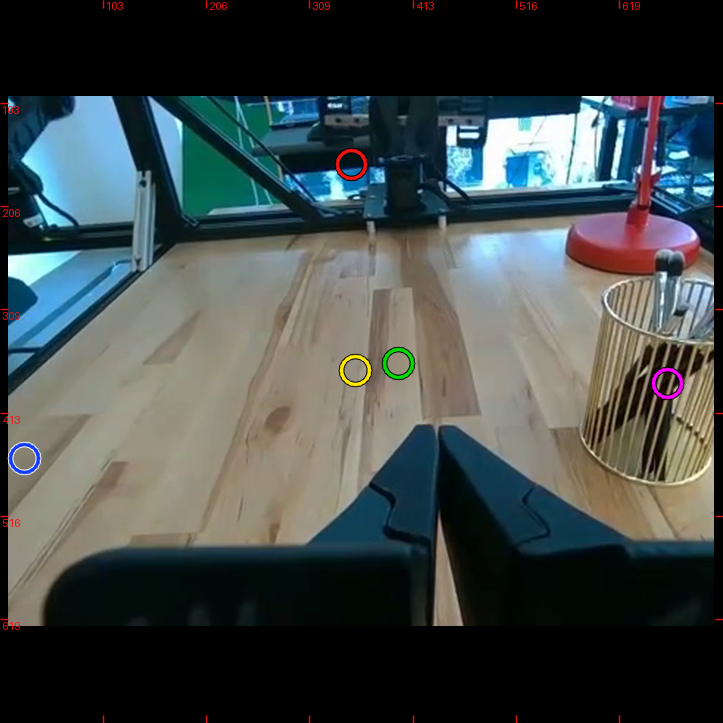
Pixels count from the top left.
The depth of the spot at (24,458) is 35.9 centimeters.
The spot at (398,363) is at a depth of 41.2 centimeters.
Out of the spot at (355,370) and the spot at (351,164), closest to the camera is the spot at (355,370).
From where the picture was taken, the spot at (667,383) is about 24.7 centimeters away.
